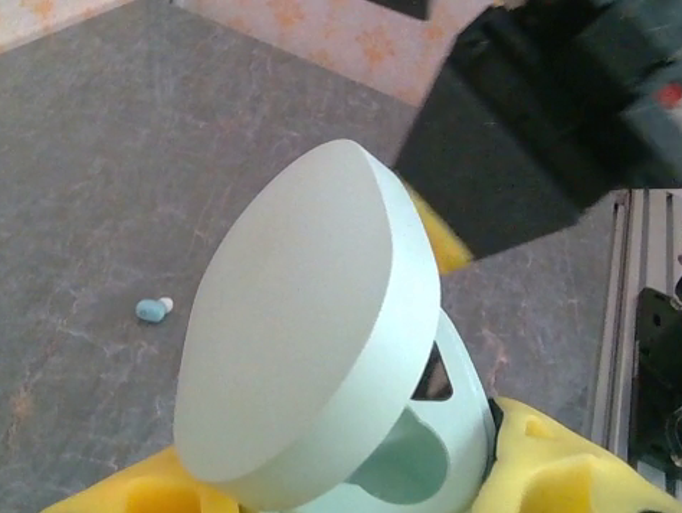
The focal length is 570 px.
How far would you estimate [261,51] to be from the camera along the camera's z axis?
75.7 cm

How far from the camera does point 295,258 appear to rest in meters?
0.075

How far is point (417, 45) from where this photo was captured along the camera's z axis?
0.739 meters

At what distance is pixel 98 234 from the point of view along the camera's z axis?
0.481m

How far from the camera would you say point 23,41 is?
660 mm

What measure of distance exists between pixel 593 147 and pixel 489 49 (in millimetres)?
39

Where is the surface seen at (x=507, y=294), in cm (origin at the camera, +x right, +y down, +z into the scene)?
(15.7, 3.6, 53.2)

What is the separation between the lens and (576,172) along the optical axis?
0.154m

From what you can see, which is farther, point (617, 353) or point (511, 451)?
point (617, 353)

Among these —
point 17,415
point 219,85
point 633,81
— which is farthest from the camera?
point 219,85

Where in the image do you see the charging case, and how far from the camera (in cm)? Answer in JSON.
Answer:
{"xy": [312, 337], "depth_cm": 6.2}

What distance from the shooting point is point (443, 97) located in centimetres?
15.3

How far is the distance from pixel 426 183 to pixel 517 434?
93 mm

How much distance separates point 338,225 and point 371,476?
0.032 m

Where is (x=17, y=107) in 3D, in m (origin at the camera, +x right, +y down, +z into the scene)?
(-0.330, -0.152, 0.573)

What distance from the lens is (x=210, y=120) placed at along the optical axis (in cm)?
62.5

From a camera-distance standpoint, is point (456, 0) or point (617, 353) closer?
point (617, 353)

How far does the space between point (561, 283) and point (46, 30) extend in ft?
2.188
